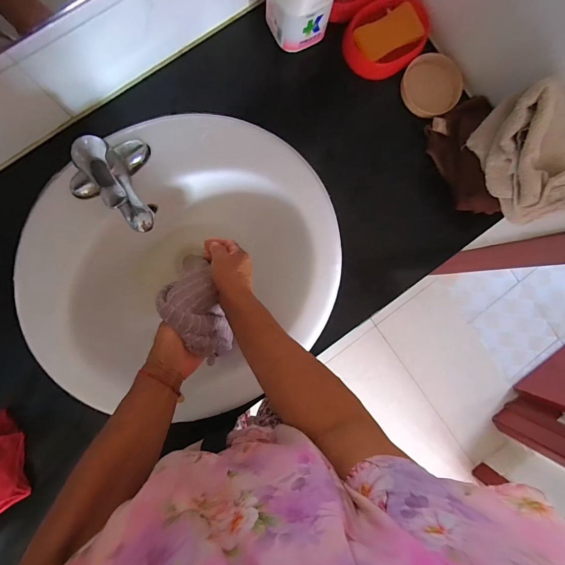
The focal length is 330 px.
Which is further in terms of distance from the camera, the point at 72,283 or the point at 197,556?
the point at 72,283

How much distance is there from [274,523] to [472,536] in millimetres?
126

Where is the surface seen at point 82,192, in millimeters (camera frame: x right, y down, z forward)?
(-296, -132, 488)

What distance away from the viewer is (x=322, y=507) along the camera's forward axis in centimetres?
22.5

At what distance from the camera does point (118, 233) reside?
506mm

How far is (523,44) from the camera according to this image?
487 millimetres

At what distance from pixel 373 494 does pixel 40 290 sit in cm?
51.3

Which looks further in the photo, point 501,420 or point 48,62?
point 501,420

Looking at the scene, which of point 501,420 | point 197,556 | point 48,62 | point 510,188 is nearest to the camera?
point 197,556

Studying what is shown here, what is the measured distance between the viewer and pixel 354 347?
1401mm

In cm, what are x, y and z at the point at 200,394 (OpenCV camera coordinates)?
(-13.8, 18.8, 54.9)

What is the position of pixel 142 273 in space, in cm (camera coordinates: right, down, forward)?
(-22.6, -1.4, 53.3)

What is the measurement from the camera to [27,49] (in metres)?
0.38

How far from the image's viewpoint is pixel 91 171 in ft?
1.36

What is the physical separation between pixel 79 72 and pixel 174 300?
34.1 cm

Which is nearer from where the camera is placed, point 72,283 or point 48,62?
point 48,62

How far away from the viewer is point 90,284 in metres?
0.50

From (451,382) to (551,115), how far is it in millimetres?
1227

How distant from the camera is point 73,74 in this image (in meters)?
0.45

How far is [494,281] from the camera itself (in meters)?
1.43

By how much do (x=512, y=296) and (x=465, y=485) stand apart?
1.41m

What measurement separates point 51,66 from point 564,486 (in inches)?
69.66

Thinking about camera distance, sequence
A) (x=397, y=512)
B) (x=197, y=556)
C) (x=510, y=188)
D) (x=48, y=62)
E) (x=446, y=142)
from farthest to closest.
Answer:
1. (x=446, y=142)
2. (x=510, y=188)
3. (x=48, y=62)
4. (x=397, y=512)
5. (x=197, y=556)
